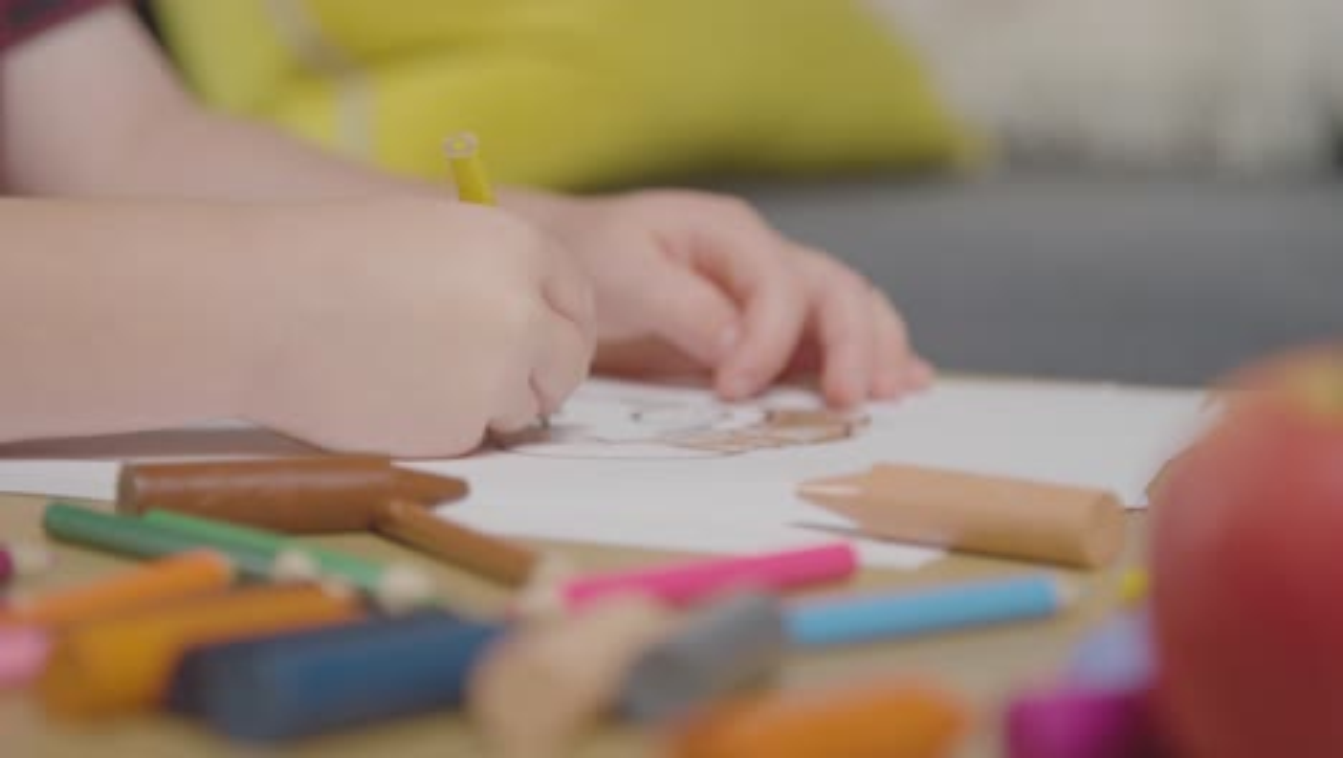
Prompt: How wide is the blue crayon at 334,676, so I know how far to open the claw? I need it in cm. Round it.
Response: A gripper closing on the blue crayon at 334,676 needs an opening of about 2 cm.

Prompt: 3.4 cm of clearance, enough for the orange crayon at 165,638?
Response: yes

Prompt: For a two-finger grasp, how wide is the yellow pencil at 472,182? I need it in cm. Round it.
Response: The yellow pencil at 472,182 is approximately 1 cm in width.

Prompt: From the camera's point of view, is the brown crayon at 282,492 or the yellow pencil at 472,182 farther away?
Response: Ranking the yellow pencil at 472,182 and the brown crayon at 282,492 by depth, the farther comes out as the yellow pencil.

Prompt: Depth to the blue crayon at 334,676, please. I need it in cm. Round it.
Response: The estimated depth of the blue crayon at 334,676 from the camera is 58 cm.

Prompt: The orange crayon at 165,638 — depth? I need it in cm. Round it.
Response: Along the camera's viewing axis, the orange crayon at 165,638 is 60 cm out.

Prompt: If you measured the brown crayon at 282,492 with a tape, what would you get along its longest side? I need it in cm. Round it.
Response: The physical length of the brown crayon at 282,492 comes to roughly 8 cm.

